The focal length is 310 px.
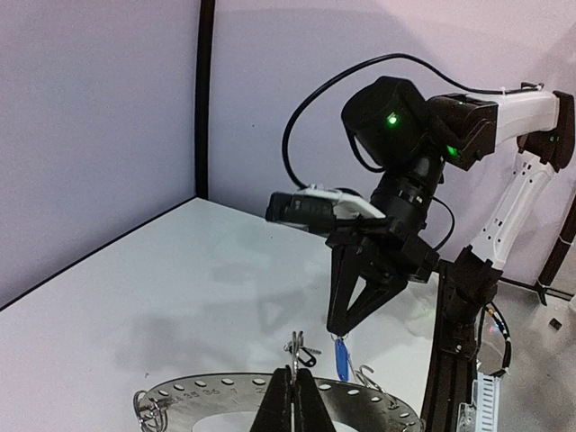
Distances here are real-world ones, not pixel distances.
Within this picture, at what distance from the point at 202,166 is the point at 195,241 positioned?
297 millimetres

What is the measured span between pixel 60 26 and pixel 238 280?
61.0 cm

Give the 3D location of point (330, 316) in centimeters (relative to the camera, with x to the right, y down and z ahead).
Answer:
(4.2, 8.5, 25.5)

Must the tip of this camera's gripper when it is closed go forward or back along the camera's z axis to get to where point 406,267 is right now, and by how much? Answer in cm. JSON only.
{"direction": "forward", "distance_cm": 15.6}

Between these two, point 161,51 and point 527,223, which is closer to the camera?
point 527,223

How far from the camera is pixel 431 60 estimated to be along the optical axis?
540 mm

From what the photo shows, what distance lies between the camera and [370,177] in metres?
0.706

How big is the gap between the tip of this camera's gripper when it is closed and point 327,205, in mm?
171

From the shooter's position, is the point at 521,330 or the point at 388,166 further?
the point at 521,330

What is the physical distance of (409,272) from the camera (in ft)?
0.805

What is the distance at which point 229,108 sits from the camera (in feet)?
2.632

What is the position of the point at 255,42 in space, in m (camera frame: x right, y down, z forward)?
(-0.066, -0.440, 0.694)

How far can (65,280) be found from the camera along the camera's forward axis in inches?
20.30

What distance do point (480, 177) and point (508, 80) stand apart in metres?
0.227

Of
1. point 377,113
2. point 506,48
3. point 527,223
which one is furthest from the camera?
point 527,223

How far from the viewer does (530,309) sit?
52.3cm

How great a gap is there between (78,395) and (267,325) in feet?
1.049

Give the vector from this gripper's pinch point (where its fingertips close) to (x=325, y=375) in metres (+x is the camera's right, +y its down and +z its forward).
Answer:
(0.061, 0.176, 0.313)

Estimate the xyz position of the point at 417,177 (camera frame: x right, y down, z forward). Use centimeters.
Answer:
(12.8, -3.7, 27.1)

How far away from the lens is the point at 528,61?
1.424 ft

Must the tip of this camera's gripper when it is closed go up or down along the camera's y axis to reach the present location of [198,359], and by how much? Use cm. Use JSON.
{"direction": "down", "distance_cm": 15.6}

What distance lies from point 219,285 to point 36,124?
1.550 ft

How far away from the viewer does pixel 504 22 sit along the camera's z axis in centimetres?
42.9

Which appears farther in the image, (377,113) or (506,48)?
(506,48)

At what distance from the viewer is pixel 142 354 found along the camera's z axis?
1.322 feet

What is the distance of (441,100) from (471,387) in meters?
0.420

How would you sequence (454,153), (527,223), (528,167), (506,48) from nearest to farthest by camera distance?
(454,153) → (528,167) → (506,48) → (527,223)
